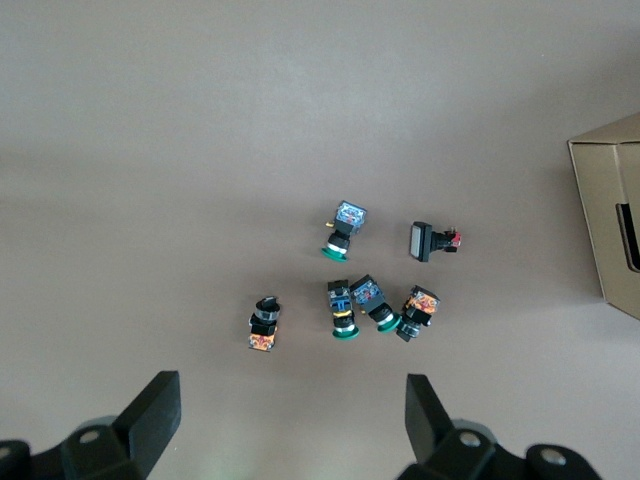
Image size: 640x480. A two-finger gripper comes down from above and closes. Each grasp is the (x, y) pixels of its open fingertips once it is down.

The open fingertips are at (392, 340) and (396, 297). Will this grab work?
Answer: Yes

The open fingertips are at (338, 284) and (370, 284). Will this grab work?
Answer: No

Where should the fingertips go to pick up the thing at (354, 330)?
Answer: [[373, 331], [385, 277]]

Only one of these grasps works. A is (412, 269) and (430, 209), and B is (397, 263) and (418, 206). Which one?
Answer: A

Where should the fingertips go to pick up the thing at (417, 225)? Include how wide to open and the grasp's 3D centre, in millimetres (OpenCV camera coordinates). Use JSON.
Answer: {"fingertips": [[420, 264], [427, 214]], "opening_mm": 72, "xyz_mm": [140, -2, 536]}

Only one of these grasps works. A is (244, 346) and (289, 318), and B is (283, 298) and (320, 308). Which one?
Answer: A

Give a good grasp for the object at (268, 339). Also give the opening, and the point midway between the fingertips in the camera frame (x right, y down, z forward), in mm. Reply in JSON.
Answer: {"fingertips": [[244, 316], [284, 324]], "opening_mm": 58, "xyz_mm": [-85, 115, 567]}

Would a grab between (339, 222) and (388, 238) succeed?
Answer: No

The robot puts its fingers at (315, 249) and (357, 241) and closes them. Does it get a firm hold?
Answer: Yes

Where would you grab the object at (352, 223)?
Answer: [[325, 222], [361, 237]]

